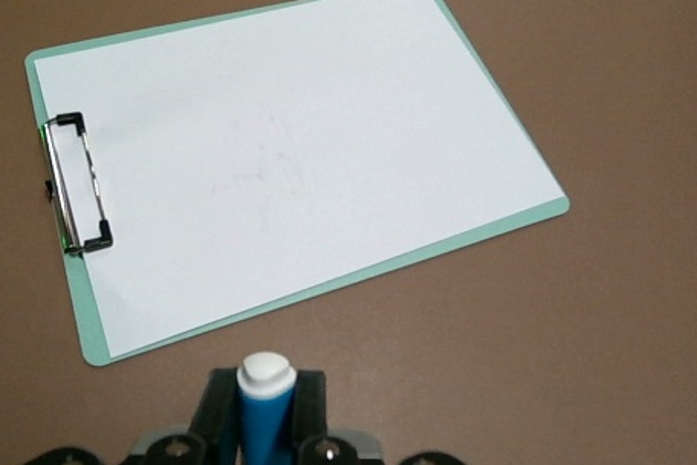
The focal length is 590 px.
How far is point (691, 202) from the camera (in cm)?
40.1
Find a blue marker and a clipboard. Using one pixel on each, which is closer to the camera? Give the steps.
Blue marker: at (266, 375), depth ≈ 14.2 cm
Clipboard: at (294, 152), depth ≈ 38.2 cm
Compare the depths: 14.2 < 38.2
Closer: blue marker
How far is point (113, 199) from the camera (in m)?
0.351
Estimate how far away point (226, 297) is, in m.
0.330
